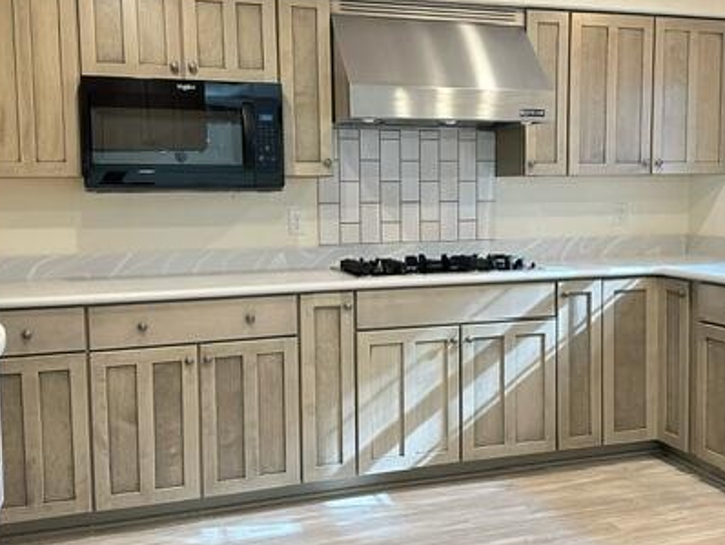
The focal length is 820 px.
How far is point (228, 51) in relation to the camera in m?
3.36

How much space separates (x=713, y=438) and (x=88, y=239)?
2.78 meters

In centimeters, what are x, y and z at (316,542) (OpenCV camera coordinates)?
(-16, 96, 295)

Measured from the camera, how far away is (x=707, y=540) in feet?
9.29

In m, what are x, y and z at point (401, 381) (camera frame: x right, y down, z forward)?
(0.16, 0.45, 3.37)

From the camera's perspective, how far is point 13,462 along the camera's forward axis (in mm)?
2992

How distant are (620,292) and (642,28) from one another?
4.32ft

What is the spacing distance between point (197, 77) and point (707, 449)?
8.67 ft

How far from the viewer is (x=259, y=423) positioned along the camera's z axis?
323 centimetres

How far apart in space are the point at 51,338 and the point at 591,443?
7.50 ft

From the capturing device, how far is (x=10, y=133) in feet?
10.5

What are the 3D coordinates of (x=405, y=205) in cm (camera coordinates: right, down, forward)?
(21, -32, 390)

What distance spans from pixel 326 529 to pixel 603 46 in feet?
8.26

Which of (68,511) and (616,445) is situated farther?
(616,445)

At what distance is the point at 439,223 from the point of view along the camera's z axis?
397 centimetres

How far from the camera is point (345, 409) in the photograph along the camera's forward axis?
332 cm

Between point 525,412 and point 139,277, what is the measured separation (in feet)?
5.76

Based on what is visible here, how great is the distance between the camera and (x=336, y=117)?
11.4ft

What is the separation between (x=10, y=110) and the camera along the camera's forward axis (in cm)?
318
